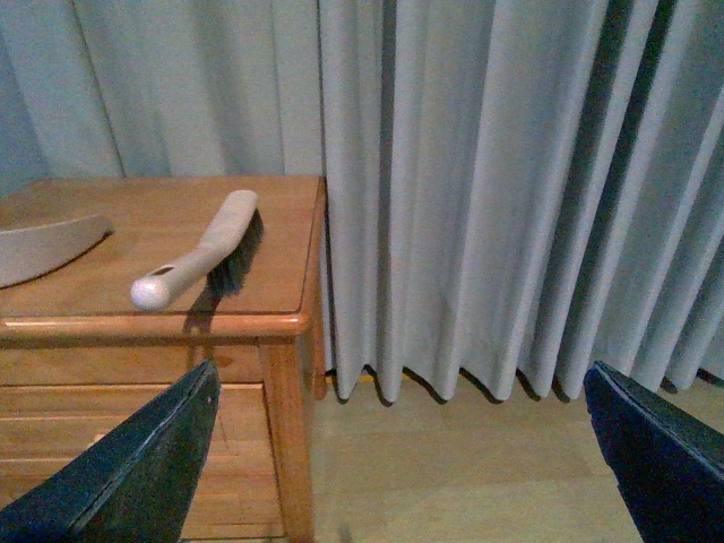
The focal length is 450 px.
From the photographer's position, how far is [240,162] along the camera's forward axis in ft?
2.49

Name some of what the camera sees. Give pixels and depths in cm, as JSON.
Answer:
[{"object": "bare floor", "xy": [474, 475], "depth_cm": 84.4}]

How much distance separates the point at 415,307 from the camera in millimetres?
920

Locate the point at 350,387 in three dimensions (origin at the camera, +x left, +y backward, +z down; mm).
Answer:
(26, -979, 240)

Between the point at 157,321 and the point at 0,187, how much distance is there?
19.23 inches

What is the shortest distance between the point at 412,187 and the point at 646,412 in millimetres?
687

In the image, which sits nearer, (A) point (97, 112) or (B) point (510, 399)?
(A) point (97, 112)

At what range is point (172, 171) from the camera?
75.1 centimetres

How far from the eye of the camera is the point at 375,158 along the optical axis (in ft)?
2.47

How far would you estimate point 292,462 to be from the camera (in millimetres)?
553

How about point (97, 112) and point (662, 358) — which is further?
point (662, 358)

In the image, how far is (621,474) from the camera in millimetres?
89

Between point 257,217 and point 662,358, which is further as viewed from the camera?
point 662,358

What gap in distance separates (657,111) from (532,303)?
1.307 ft

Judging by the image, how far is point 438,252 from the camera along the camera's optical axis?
0.86 meters

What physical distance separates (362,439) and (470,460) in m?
0.22

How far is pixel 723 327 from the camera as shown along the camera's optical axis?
37.70 inches

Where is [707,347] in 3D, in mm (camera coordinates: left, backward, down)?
(-767, -989, 158)
